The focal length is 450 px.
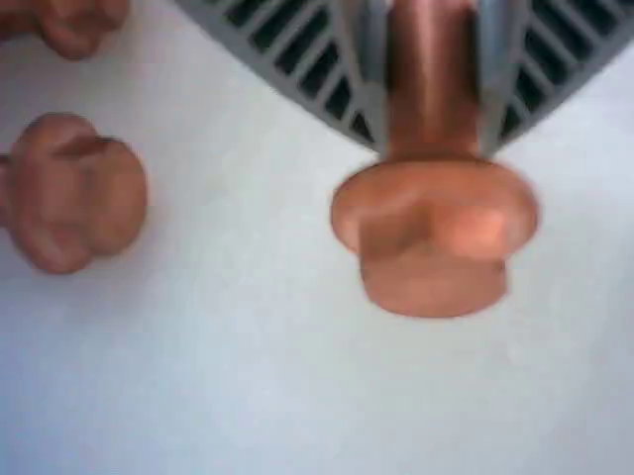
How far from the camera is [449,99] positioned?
3.10 inches

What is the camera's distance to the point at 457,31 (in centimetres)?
7.8

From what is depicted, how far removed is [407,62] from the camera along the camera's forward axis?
0.261 feet

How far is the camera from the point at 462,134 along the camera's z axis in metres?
0.080

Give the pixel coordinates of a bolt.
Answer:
[431,237]

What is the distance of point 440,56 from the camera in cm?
7.8
